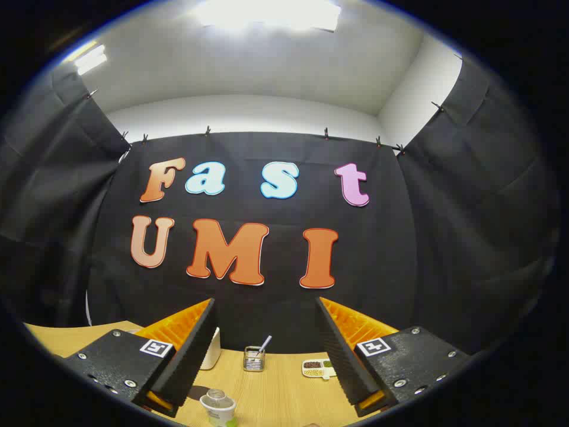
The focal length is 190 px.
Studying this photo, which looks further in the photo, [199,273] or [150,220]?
[150,220]

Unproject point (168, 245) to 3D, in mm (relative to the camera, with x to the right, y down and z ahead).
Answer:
(-535, 168, 772)

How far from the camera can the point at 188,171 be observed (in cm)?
99.5

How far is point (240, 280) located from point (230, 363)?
1.253 ft

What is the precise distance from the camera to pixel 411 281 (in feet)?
2.354

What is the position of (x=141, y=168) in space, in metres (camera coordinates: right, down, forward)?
(-0.981, -0.378, 1.050)

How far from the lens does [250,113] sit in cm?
172.9

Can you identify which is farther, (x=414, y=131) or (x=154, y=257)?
(x=414, y=131)

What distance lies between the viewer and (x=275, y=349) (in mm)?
600

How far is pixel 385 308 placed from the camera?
0.670 meters

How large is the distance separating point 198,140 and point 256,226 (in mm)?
853

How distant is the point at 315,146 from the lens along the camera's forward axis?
1077 mm

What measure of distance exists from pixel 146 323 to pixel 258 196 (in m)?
0.935

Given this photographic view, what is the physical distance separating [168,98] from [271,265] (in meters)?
2.641

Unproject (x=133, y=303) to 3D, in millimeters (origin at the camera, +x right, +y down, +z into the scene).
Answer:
(-757, 523, 653)

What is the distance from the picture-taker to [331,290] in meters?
0.710

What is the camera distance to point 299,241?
788 mm

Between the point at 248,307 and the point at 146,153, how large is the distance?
1.391 meters

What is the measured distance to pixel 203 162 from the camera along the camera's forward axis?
1018 mm

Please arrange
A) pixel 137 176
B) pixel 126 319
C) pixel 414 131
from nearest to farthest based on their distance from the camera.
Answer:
pixel 126 319 → pixel 137 176 → pixel 414 131

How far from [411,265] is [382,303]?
0.826 ft

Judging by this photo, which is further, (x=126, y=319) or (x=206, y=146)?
(x=206, y=146)

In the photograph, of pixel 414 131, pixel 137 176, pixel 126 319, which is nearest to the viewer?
pixel 126 319
